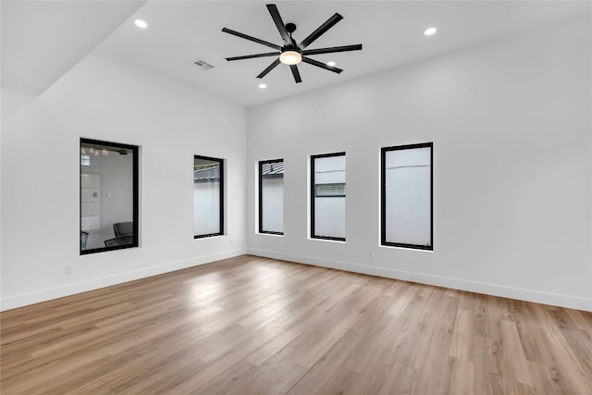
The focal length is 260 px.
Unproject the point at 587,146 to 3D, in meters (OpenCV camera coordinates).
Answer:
(3.65, -0.64, 3.30)

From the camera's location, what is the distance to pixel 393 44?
12.9 feet

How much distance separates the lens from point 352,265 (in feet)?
16.6

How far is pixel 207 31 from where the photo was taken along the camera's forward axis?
3609 millimetres

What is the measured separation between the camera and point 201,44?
393cm

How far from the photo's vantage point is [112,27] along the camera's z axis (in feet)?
6.91

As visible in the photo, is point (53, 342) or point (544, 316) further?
point (544, 316)

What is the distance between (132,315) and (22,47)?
9.24ft

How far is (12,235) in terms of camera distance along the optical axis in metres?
3.33

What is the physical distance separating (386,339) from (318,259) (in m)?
2.91

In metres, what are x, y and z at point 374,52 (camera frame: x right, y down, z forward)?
(1.22, -2.27, 4.13)

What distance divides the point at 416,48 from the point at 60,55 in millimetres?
4426

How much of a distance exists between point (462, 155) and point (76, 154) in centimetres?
580

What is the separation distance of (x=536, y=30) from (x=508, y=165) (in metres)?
1.82

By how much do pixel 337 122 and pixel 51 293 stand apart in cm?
533

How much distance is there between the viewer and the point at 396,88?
4.64 m

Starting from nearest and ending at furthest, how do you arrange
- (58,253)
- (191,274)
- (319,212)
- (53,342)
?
(53,342), (58,253), (191,274), (319,212)

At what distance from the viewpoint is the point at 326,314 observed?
3.15 metres

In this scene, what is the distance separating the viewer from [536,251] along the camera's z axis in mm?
3566

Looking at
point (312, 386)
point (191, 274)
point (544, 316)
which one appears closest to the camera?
point (312, 386)

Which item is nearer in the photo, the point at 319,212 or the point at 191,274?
the point at 191,274

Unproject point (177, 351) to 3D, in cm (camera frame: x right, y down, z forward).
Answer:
(-106, 138, 236)

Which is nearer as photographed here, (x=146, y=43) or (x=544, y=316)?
(x=544, y=316)
